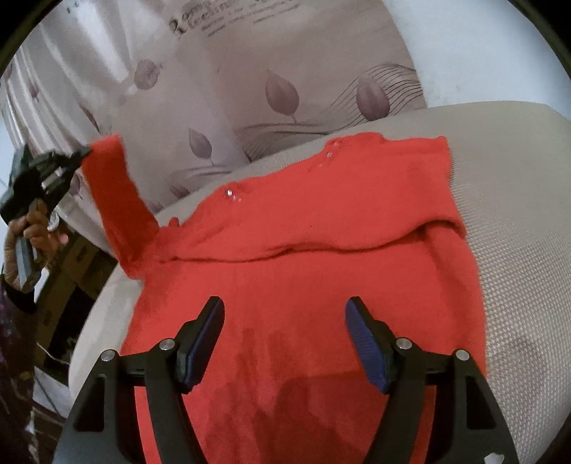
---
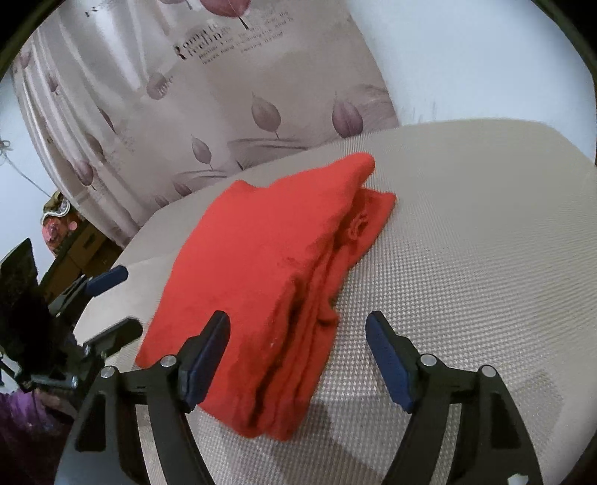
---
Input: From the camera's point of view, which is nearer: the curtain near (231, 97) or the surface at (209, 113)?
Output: the curtain near (231, 97)
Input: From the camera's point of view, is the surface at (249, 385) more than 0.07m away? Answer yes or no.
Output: yes
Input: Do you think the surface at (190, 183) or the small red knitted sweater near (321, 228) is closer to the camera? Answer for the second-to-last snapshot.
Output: the small red knitted sweater near (321, 228)
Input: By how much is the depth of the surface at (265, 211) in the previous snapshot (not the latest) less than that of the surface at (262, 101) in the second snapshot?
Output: 0.115m
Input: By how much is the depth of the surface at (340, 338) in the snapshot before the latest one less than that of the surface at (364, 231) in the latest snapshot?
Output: 0.074m
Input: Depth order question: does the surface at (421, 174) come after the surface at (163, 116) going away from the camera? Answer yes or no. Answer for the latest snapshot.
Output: no
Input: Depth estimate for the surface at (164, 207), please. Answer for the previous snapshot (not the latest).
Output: 0.605m
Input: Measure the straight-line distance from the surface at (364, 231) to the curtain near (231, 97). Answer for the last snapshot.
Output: 0.366m
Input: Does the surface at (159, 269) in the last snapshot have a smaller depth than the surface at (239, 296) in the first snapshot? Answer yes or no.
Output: no
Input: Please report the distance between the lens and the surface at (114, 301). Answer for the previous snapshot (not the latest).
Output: 0.352m
